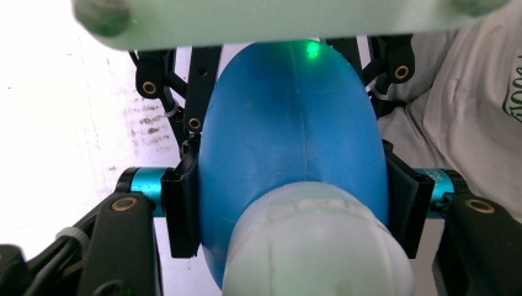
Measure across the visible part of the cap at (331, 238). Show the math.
Actual size ~ 3.4 cm
Endpoints: (232, 238), (393, 238)
Size in the image = 393 - 232 = 161 px
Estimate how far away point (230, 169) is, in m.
0.077
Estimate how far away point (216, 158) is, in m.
0.080
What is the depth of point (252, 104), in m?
0.078
